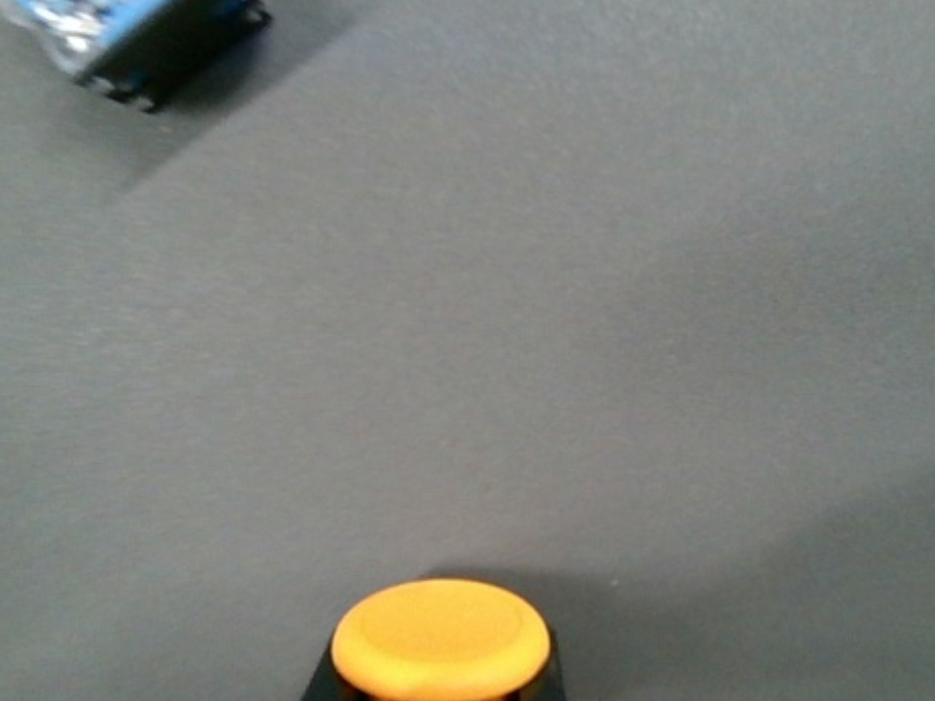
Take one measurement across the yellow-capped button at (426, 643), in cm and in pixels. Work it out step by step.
Real size ≈ 3.9 cm
Edge pixels: (333, 643), (548, 643)
Apparent size = 548 - 333 = 215 px
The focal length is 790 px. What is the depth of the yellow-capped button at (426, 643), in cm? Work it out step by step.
Distance = focal length × real size / apparent size = 790 × 3.9 / 215 = 14.3 cm
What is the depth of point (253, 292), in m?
0.161
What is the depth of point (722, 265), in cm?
15.7
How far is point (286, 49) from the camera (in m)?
0.154
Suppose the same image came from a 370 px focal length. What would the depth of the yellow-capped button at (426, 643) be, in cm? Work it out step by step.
Distance = focal length × real size / apparent size = 370 × 3.9 / 215 = 6.7 cm
